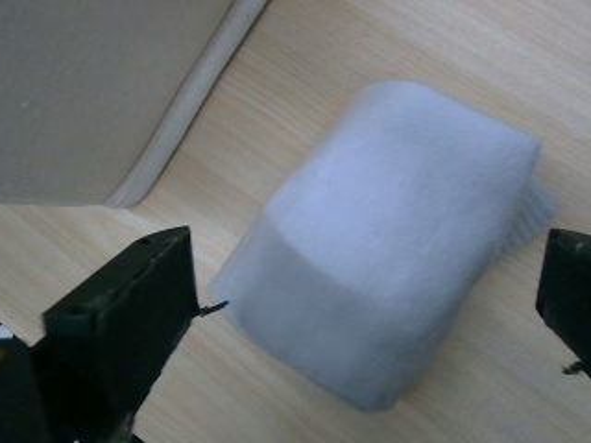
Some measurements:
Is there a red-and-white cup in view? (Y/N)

N.

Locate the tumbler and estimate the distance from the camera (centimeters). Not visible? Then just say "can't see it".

can't see it

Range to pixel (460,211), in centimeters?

Pixel (460,211) sits about 11.0 cm away.

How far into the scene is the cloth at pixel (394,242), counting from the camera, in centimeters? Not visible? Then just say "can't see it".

11.2 cm, roughly.

